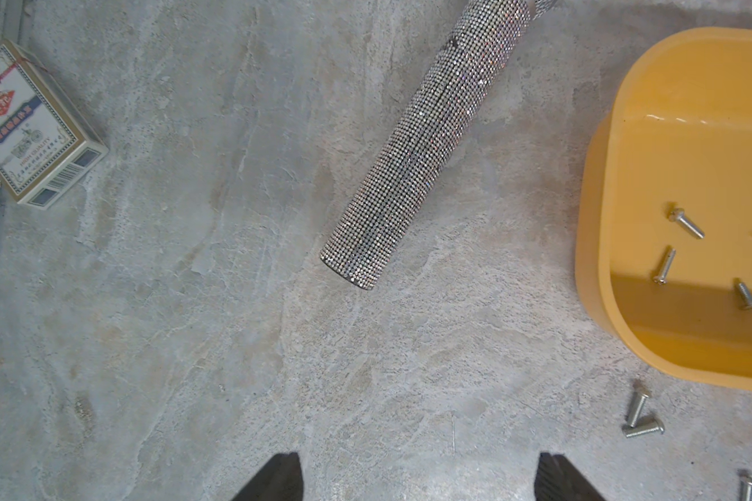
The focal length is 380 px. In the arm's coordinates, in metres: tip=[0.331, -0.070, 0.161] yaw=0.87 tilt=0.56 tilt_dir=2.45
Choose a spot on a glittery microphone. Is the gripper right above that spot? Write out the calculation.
Glittery microphone: at (439, 104)
Spot straight below the gripper: (423, 357)
Offset right in the picture ≈ 0.010 m
Offset up in the picture ≈ 0.140 m
Picture right, in the arm's axes = (cos(yaw), sin(yaw)) = (cos(0.87), sin(0.87)) = (0.645, 0.764)
Picture up, in the arm's axes = (-sin(yaw), cos(yaw)) = (-0.764, 0.645)
Move = offset right · picture right + offset up · picture up = 0.010 · (0.645, 0.764) + 0.140 · (-0.764, 0.645) = (-0.101, 0.098) m
Target = tip + move = (0.331, -0.070) + (-0.101, 0.098) = (0.230, 0.028) m
Distance to move = √((-0.101)² + 0.098²) = 0.141 m
Lined up (within 0.02 m)? 0.141 ≥ 0.02, so no
